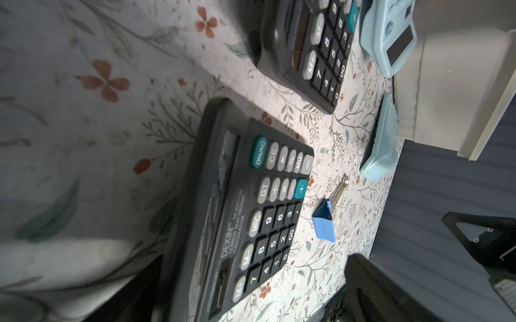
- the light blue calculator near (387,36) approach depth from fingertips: 178 millimeters
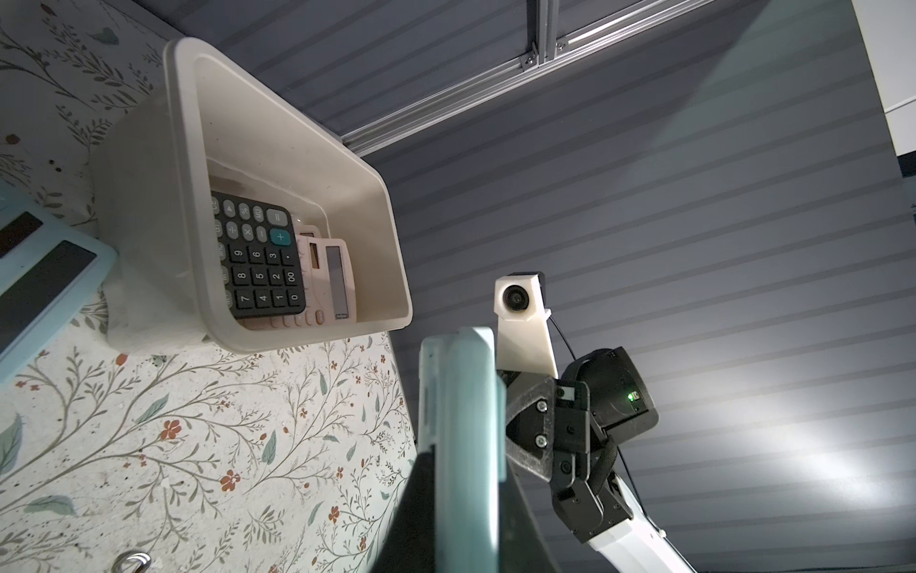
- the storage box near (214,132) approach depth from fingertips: 269 millimeters
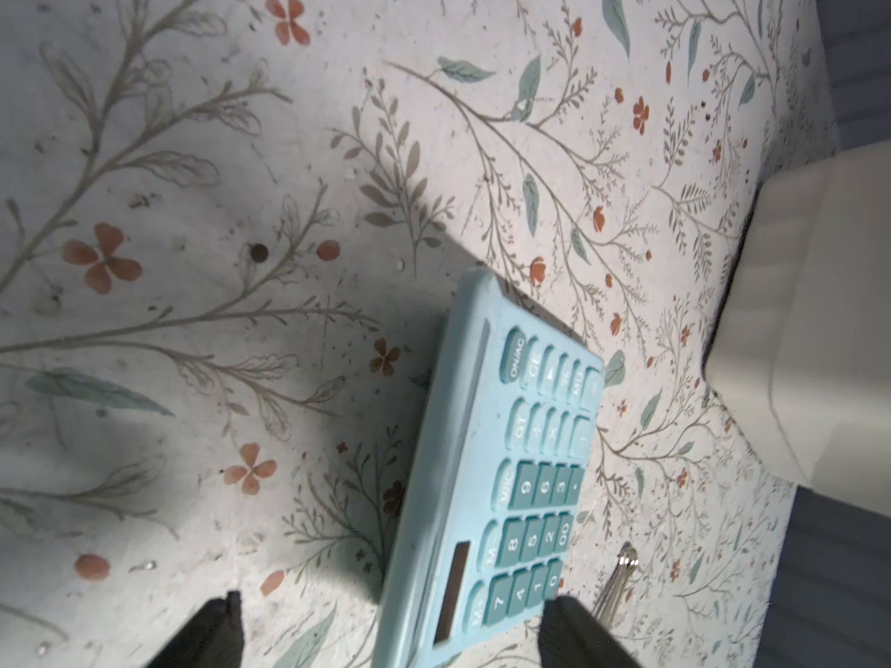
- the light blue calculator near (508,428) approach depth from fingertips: 65 millimeters
